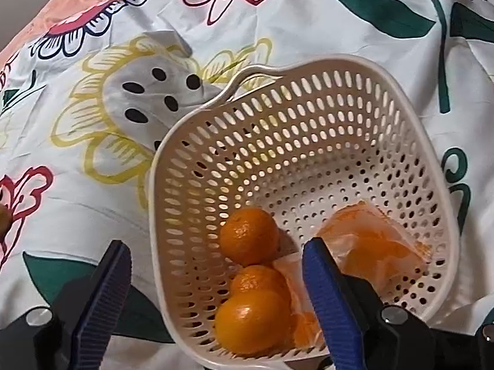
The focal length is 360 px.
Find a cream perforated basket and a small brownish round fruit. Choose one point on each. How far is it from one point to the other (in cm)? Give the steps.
Cream perforated basket: at (331, 136), depth ≈ 24.5 cm
Small brownish round fruit: at (250, 231), depth ≈ 22.7 cm
Difference in the image plane ≈ 8.6 cm
Depth difference = 24.5 − 22.7 = 1.8 cm
Distance = √(difference in the image plane² + depth difference²) = √(8.6² + 1.8²) = 8.8 cm
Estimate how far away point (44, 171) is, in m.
0.257
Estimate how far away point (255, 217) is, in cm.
23.2
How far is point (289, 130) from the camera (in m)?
0.248
